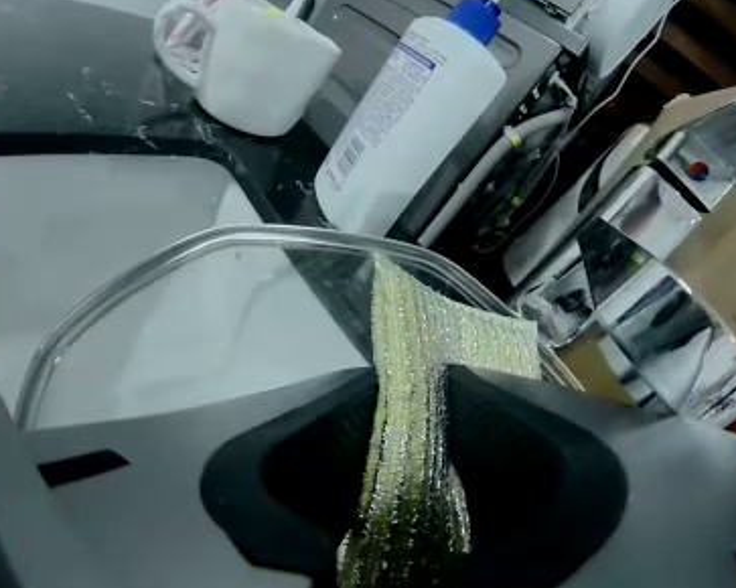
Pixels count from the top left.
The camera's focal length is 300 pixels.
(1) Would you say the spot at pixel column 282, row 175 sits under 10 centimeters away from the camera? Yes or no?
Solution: No.
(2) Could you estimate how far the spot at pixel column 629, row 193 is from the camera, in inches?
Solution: Approximately 4.3 inches.
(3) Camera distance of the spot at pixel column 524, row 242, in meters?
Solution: Approximately 1.032 meters.
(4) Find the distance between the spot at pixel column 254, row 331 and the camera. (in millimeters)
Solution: Approximately 213 millimeters.
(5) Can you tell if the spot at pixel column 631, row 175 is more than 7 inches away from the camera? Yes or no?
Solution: No.
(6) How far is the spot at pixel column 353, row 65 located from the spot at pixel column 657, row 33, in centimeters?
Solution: Approximately 75.0 centimeters.
